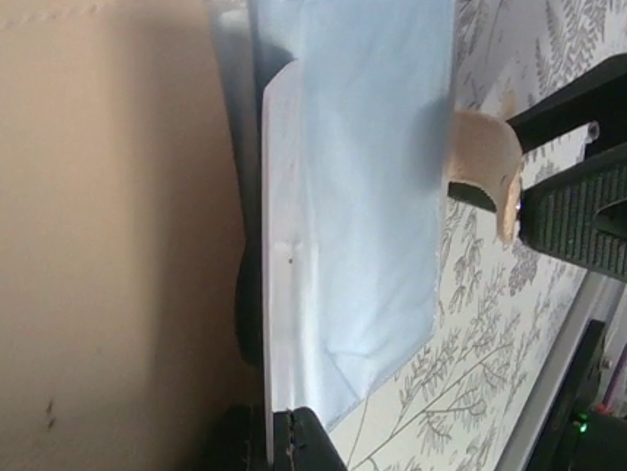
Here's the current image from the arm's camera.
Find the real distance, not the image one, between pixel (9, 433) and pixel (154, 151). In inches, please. Roughly 1.6 inches.
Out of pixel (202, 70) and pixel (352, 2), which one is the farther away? That's pixel (352, 2).
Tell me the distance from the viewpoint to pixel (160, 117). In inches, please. Estimated at 3.5 inches.
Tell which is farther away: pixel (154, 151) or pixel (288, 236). Looks like pixel (288, 236).
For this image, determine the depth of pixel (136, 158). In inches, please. About 3.4 inches from the camera.
